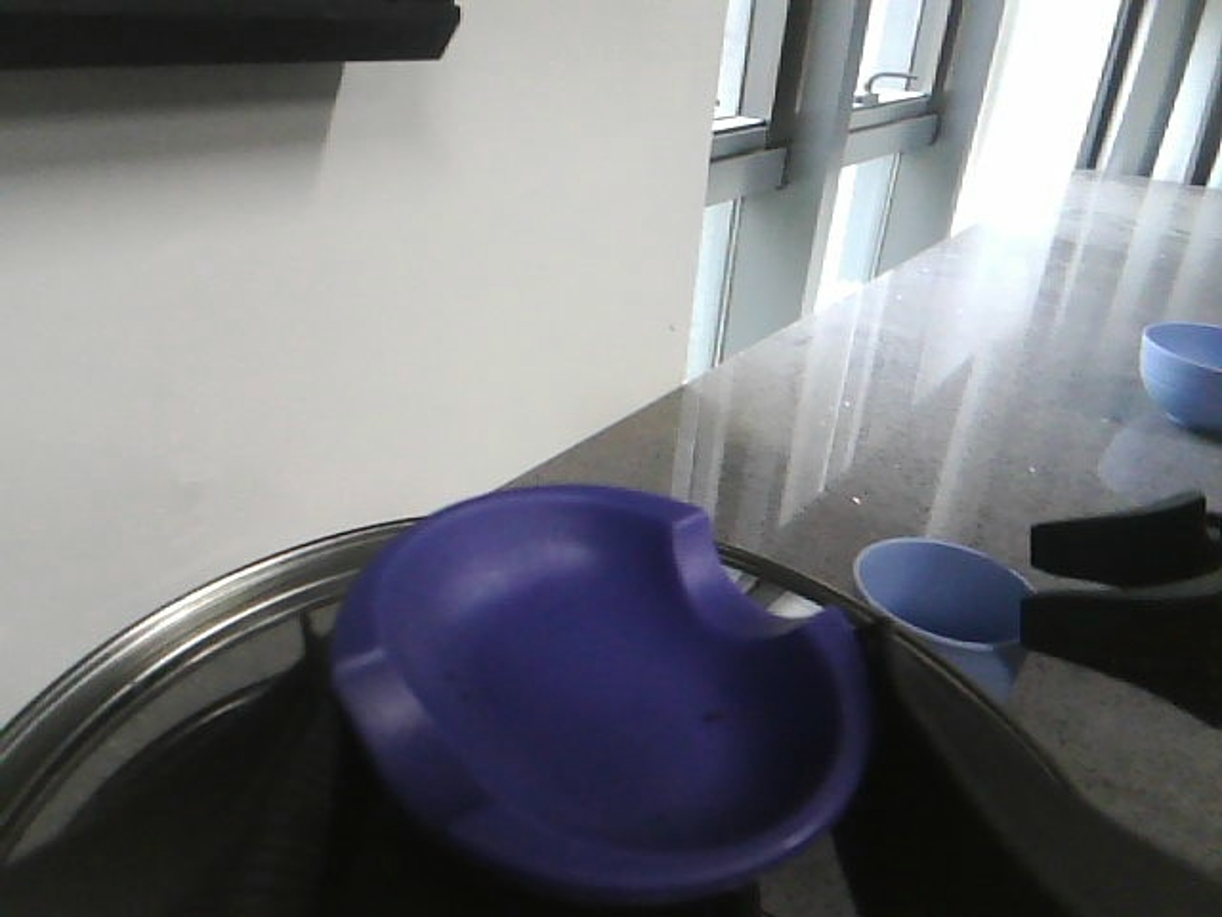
<question>In the real world, how wide is the purple curved lid near <594, 698>?
A: 9.1 inches B: 2.1 inches C: 5.6 inches D: 3.4 inches</question>
<answer>B</answer>
<question>Estimate the camera's range to the purple curved lid near <594, 698>.
A: 8.3 inches B: 3.9 inches C: 1.9 inches D: 0.9 inches</question>
<answer>B</answer>
